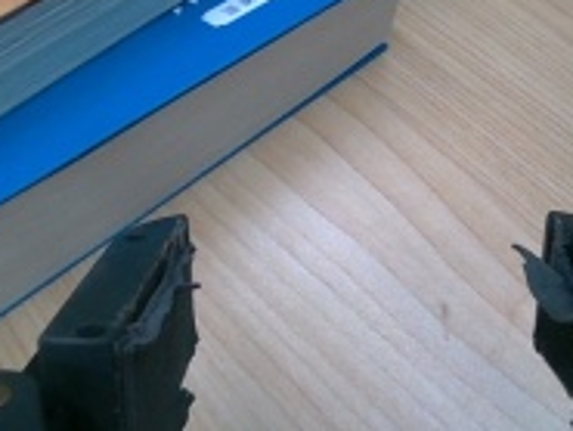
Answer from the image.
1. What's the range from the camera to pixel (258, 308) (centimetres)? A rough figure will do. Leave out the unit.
16
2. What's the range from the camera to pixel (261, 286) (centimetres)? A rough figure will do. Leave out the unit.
16
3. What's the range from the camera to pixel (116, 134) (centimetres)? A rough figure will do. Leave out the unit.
14
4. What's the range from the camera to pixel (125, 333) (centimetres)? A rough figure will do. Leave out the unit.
7
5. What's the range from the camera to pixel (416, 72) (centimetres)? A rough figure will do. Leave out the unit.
21
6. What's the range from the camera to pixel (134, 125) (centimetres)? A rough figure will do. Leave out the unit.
14
